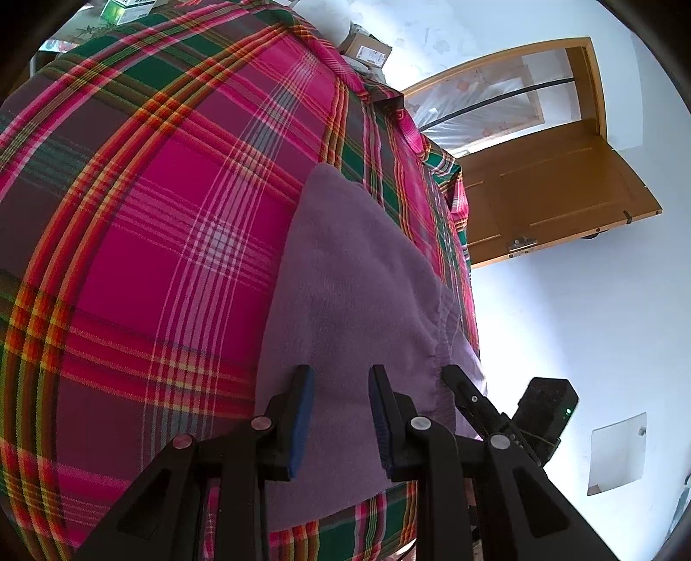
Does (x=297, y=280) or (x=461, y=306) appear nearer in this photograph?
(x=297, y=280)

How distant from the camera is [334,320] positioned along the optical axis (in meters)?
0.170

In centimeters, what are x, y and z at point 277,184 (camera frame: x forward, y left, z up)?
(17.3, 4.6, 8.5)

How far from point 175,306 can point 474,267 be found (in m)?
1.539

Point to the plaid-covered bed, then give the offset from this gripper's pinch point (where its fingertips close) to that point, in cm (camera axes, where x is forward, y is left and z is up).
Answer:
(151, 216), offset (-3.1, 9.2, 7.7)

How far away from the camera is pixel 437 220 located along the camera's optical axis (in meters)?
0.497

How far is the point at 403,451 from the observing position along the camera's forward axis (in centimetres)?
7.5

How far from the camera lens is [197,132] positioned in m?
0.123

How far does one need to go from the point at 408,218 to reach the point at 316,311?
26.3 cm

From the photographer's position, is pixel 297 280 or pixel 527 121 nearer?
pixel 297 280

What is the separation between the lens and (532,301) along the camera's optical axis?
1326 mm

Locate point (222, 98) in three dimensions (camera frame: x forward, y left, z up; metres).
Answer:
(0.141, 0.091, 0.156)

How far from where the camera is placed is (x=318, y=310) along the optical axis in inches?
6.41

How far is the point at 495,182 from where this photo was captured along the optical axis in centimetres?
145.8

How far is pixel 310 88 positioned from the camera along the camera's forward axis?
0.791 ft

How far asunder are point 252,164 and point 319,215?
62mm

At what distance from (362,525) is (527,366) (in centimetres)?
153.6

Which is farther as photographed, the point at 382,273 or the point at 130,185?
the point at 382,273
